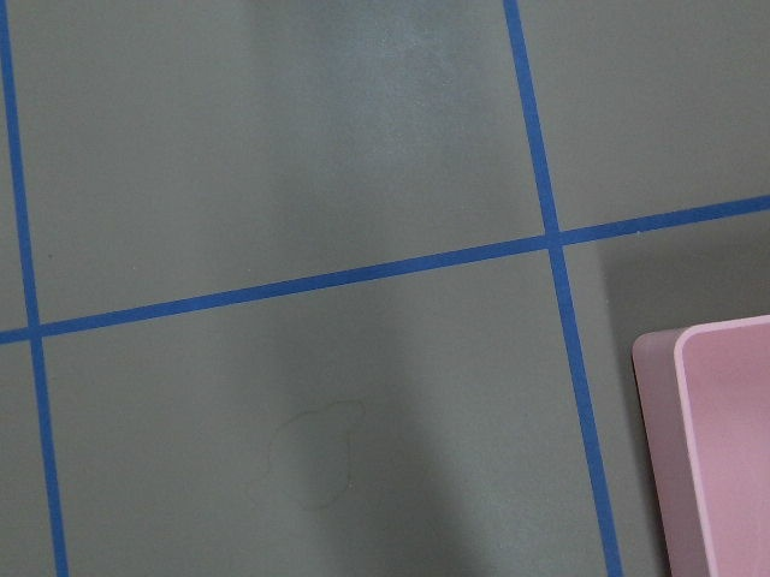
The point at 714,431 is 0.00 metres above the work surface.
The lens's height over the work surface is 0.40 metres.
